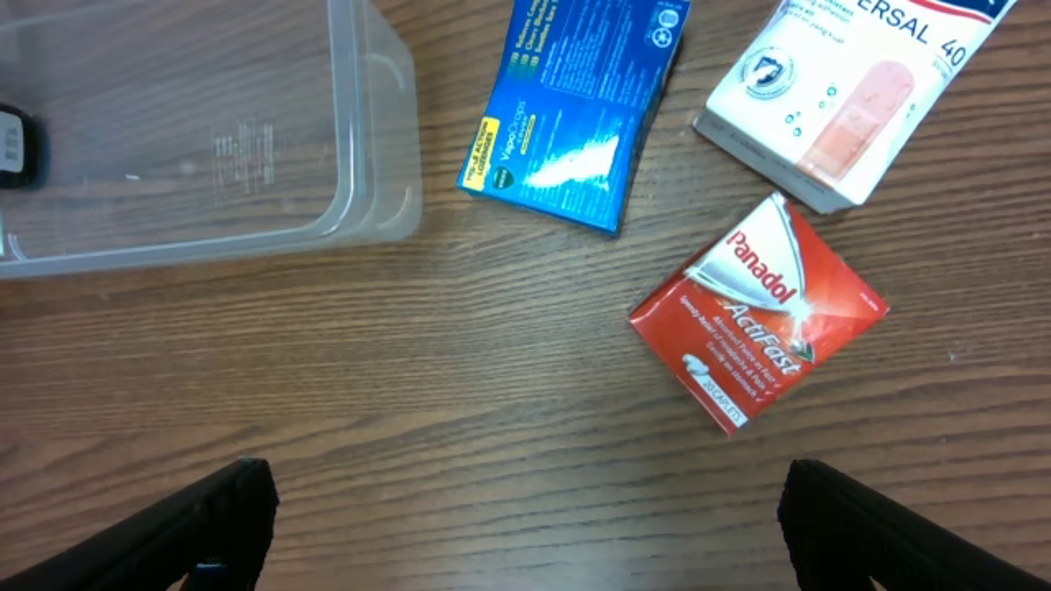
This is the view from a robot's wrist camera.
Q: What are the coordinates, in inches, of the dark bottle in a camera-centered frame with axes x right, y down, z forward?
A: (-12.3, -3.6, 13.2)
